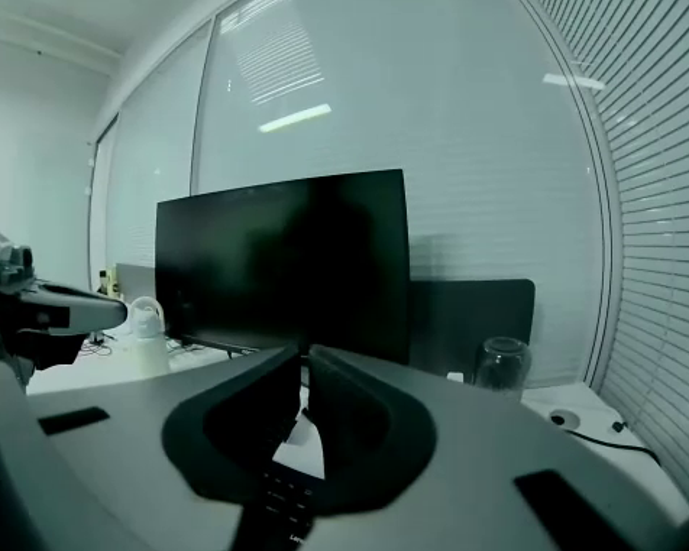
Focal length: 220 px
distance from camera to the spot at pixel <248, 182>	24.3in.
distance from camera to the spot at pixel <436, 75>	16.0in.
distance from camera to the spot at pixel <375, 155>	19.4in.
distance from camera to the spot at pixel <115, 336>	22.4in.
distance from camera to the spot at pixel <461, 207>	18.0in.
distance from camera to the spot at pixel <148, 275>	30.6in.
